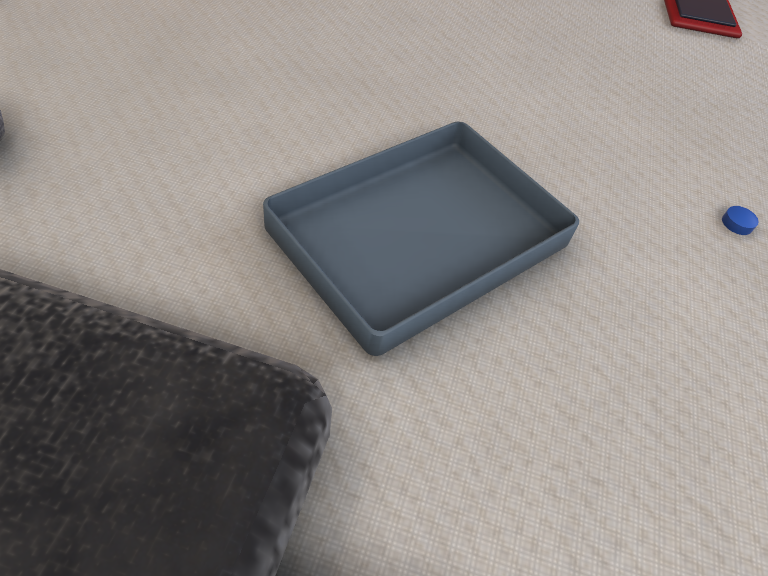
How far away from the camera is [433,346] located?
0.379 metres

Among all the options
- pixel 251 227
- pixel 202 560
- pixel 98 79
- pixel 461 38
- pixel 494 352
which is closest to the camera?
pixel 202 560

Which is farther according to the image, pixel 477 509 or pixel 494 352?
pixel 494 352

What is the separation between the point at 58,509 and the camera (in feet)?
0.804

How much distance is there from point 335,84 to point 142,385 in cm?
34.5

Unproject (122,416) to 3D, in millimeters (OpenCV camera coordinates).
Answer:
(-115, 57, 272)

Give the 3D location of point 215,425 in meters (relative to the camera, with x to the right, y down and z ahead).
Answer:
(-0.075, 0.061, 0.274)

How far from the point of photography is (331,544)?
30.1 cm

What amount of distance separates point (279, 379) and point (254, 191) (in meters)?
0.194

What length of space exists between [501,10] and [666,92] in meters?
0.191

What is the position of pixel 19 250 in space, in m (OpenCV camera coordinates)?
(-0.230, -0.024, 0.389)

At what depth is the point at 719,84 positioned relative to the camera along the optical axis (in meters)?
0.609

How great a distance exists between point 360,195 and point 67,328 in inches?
8.76

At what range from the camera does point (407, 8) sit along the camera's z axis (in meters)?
0.633

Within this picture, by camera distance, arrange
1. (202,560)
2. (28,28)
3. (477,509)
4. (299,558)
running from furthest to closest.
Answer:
(28,28) → (477,509) → (299,558) → (202,560)

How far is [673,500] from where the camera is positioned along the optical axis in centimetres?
33.5

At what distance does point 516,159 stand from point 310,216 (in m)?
0.182

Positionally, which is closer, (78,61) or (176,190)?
(176,190)

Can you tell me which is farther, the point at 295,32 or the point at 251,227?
the point at 295,32

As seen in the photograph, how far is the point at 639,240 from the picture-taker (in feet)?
1.503

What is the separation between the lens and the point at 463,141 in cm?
48.9

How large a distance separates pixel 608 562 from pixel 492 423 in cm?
8.9

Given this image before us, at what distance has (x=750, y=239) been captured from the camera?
47.3cm
